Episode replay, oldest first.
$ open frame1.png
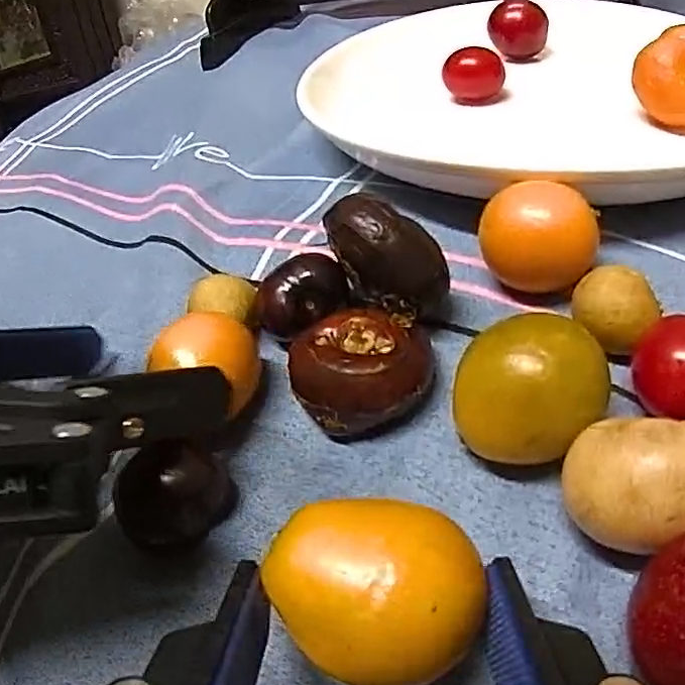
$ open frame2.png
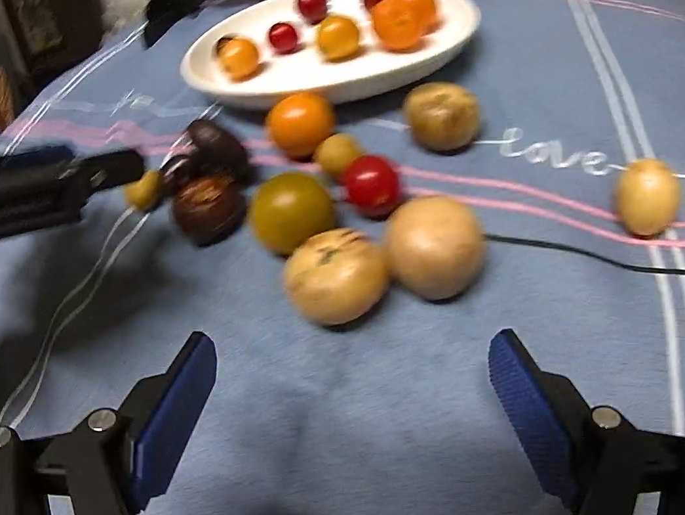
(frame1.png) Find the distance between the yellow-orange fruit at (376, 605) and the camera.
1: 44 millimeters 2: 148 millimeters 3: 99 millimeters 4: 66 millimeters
3
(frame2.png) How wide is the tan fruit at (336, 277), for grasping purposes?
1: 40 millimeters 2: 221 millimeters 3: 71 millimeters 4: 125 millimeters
1
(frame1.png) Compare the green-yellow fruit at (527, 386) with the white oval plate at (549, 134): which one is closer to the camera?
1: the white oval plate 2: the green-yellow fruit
2
